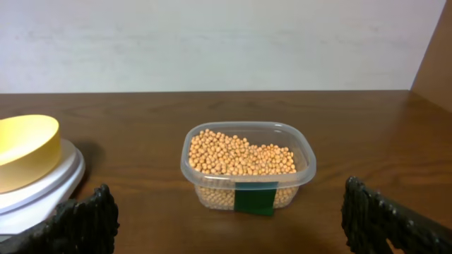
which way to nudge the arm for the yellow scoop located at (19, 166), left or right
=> Left
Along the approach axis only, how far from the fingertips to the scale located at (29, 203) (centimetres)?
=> Around 13.2 cm
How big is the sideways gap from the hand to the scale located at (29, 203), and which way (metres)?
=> Left by 0.230 m
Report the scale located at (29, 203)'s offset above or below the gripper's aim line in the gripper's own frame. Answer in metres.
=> Down by 0.123 m
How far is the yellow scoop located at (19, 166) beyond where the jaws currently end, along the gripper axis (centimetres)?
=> Around 13.5 cm
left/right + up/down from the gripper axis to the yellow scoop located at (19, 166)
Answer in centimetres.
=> Left by 22.5 cm, down by 7.3 cm
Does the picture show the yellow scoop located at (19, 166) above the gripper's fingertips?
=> Yes
